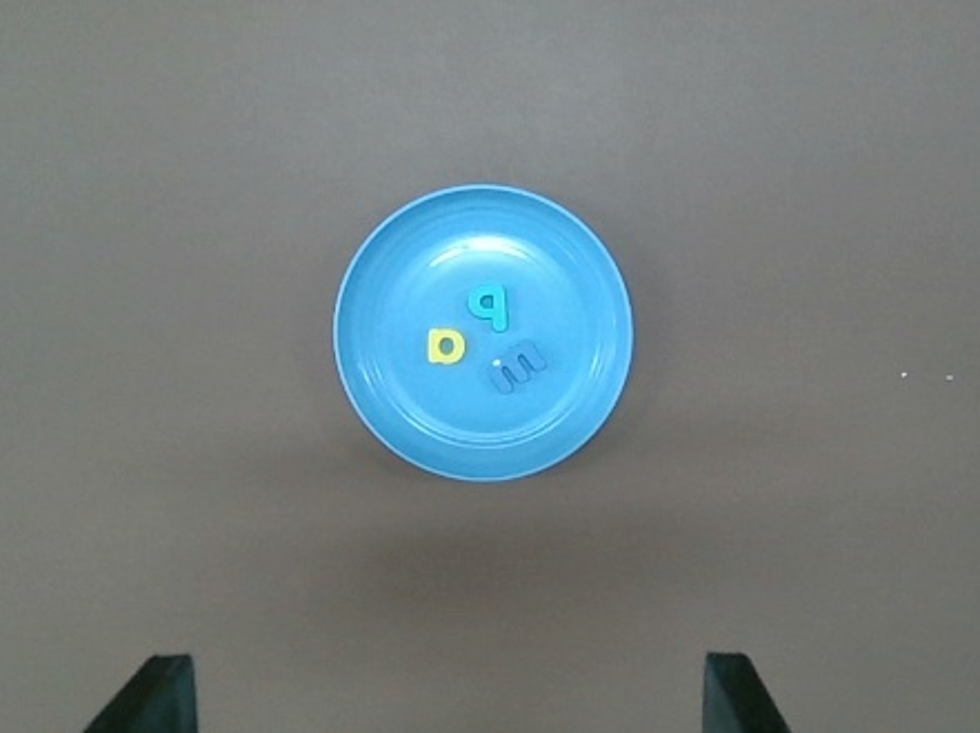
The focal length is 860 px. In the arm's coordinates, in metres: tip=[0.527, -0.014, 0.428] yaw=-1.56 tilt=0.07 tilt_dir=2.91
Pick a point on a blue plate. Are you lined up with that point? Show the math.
Blue plate: at (574, 412)
Spot straight below the gripper: (503, 338)
Gap right in the picture ≈ 0.047 m
Gap up in the picture ≈ -0.050 m
Picture right, in the arm's axes = (cos(yaw), sin(yaw)) = (cos(-1.56), sin(-1.56)) = (0.011, -1.000)
Picture up, in the arm's axes = (-sin(yaw), cos(yaw)) = (1.000, 0.011)
Move = gap right × picture right + gap up × picture up = 0.047 × (0.011, -1.000) + (-0.050) × (1.000, 0.011) = (-0.049, -0.048) m
Target = tip + move = (0.527, -0.014) + (-0.049, -0.048) = (0.478, -0.062) m
Distance to move = √((-0.049)² + (-0.048)²) = 0.069 m
Lined up (within 0.02 m)? 0.069 ≥ 0.02, so no
